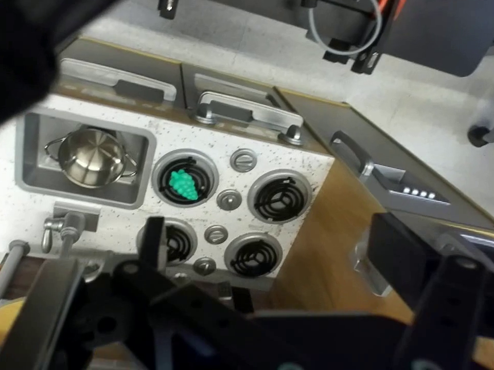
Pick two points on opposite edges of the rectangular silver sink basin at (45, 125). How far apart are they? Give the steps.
Physical size ≈ 24.7 cm
Edges: (16, 146), (149, 170)
Size in pixels = √((149 - 16)² + (170 - 146)²) = 135 px
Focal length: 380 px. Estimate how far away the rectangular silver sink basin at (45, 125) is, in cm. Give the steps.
Distance = focal length · physical size / size in pixels = 380 · 24.7 / 135 = 69.5 cm
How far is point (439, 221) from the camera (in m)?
0.612
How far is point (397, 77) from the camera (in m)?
1.254
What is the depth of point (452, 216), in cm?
66.4
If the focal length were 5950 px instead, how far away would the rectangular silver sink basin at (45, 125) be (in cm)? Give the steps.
Distance = focal length · physical size / size in pixels = 5950 · 24.7 / 135 = 1088.6 cm
